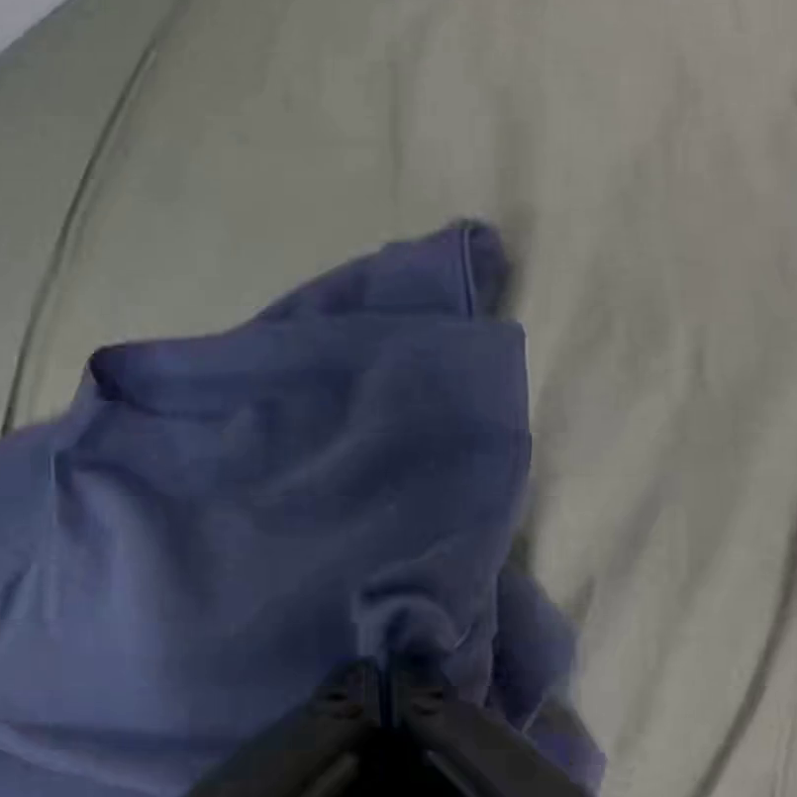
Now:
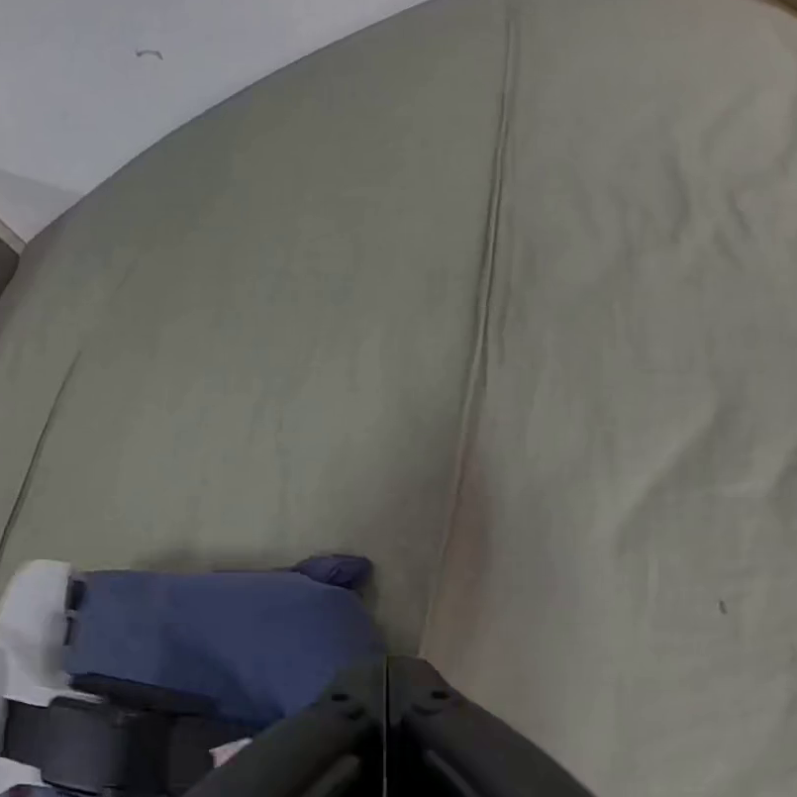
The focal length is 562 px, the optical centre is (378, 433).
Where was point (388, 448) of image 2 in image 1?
[3, 348]
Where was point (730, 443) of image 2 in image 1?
[237, 276]
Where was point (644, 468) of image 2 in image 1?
[160, 318]
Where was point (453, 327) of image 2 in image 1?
[65, 228]
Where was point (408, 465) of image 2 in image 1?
[12, 359]
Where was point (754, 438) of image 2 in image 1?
[262, 265]
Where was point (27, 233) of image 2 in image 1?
out of view
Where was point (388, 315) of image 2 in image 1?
[29, 230]
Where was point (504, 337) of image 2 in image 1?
[94, 226]
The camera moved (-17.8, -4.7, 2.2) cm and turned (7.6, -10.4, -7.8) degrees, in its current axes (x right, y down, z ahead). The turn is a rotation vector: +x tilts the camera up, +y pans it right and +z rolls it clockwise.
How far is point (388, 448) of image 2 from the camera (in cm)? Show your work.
Match in image 1: (3, 348)
Lens distortion: too large to triangulate
Depth by eye ≈ 32.7 cm
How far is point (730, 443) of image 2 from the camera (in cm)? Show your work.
Match in image 1: (237, 276)
Lens distortion: too large to triangulate
Depth by eye ≈ 23.6 cm
